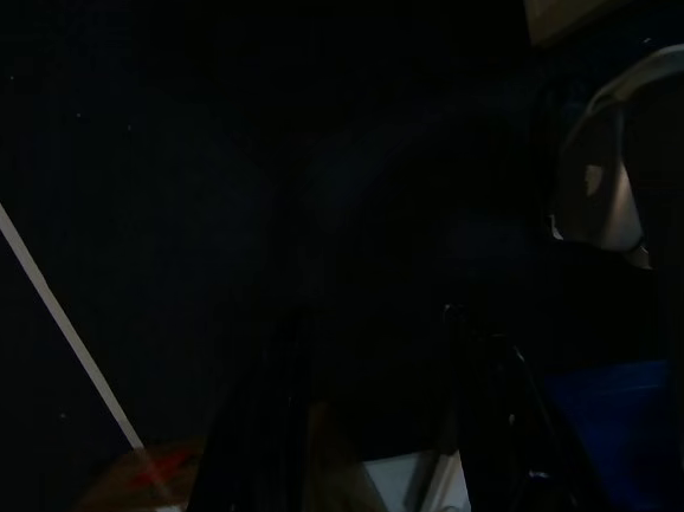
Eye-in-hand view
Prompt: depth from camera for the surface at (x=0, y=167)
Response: About 25.1 inches.

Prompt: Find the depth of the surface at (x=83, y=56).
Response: About 22.7 inches.

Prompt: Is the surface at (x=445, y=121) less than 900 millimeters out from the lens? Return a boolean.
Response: True

